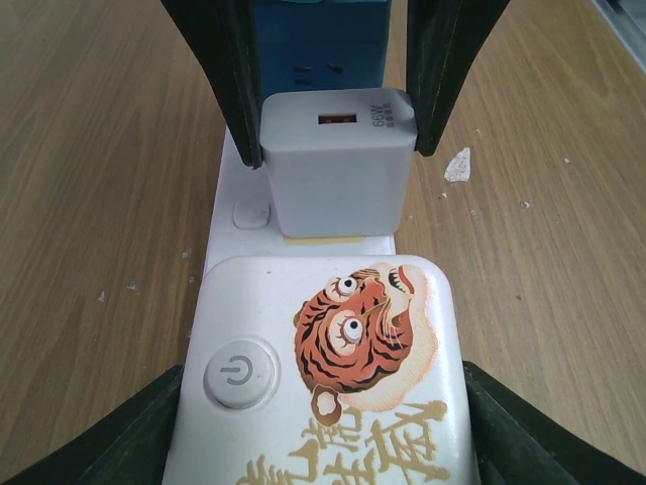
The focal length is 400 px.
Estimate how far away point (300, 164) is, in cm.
12.7
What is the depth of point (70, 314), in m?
0.184
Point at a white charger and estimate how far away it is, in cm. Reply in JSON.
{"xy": [337, 147], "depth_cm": 12.2}
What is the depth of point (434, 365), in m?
0.078
